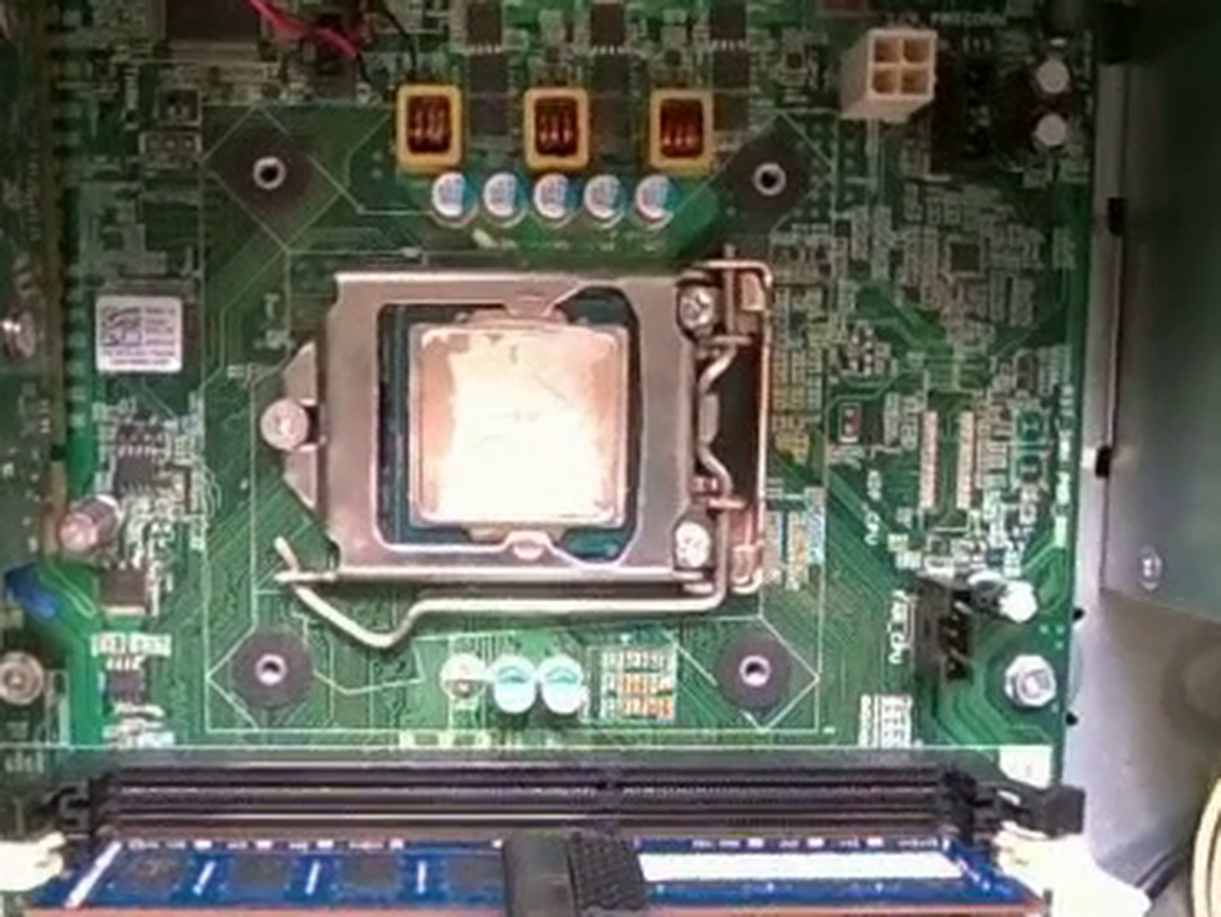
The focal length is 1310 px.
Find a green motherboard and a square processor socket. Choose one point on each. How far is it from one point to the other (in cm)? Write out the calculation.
Green motherboard: at (612, 282), depth ≈ 19.2 cm
Square processor socket: at (516, 397), depth ≈ 19.4 cm
Gap in the image plane ≈ 2.2 cm
Depth gap = 19.4 - 19.2 = 0.2 cm
Straight-line distance = √(gap in the image plane² + depth gap²) = √(2.2² + 0.2²) = 2.2 cm
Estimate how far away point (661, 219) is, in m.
0.191
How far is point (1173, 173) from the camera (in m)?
0.192
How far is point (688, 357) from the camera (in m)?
0.194
